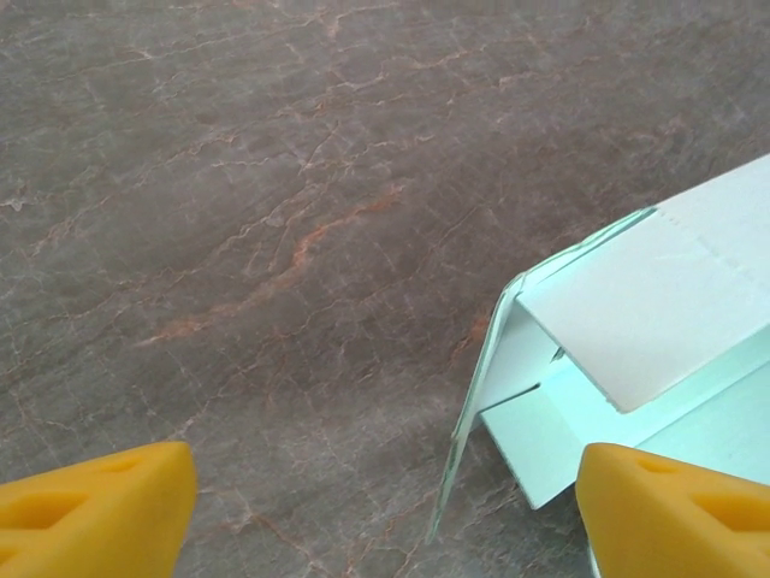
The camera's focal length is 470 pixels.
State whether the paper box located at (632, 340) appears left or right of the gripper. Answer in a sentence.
Relative to the gripper, the paper box is on the right.

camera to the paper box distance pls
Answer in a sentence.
The estimated depth of the paper box from the camera is 103 mm.

